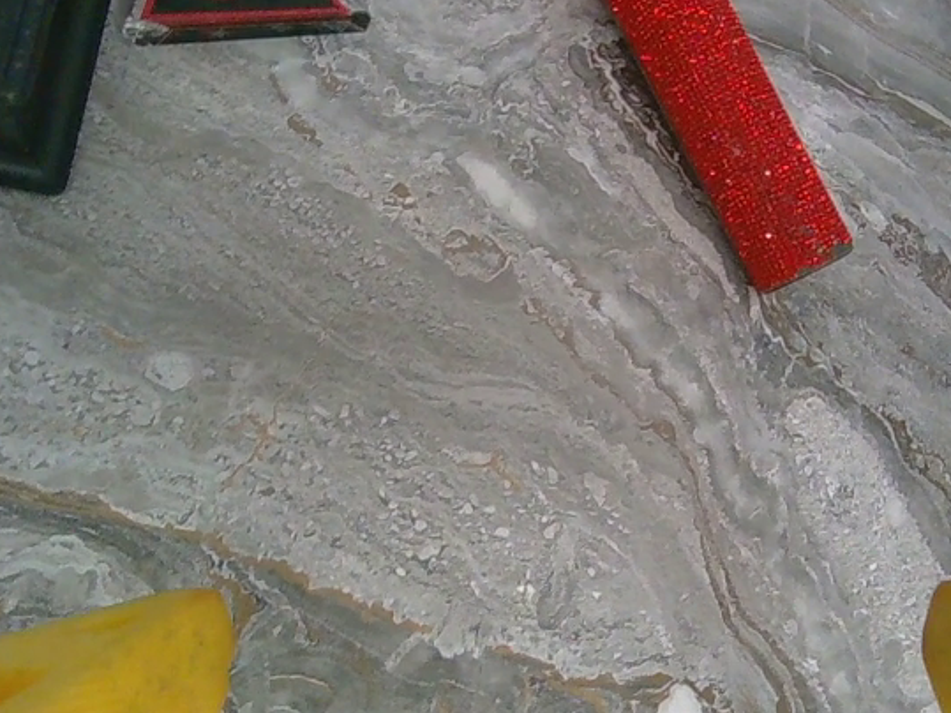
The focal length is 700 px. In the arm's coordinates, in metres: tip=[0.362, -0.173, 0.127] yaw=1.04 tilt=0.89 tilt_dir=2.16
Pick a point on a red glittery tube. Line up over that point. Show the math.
Red glittery tube: at (671, 6)
Where the gripper would land: (384, 612)
Error right in the image ≈ 0.075 m
Error up in the image ≈ 0.204 m
Image right, in the arm's axes = (cos(yaw), sin(yaw)) = (cos(1.04), sin(1.04)) = (0.506, 0.862)
Image up, in the arm's axes = (-sin(yaw), cos(yaw)) = (-0.862, 0.506)
Move = error right × image right + error up × image up = 0.075 × (0.506, 0.862) + 0.204 × (-0.862, 0.506) = (-0.138, 0.168) m
Target = tip + move = (0.362, -0.173) + (-0.138, 0.168) = (0.224, -0.005) m
Distance to move = √((-0.138)² + 0.168²) = 0.217 m
Lined up before moving (within 0.02 m)? 0.217 ≥ 0.02, so no
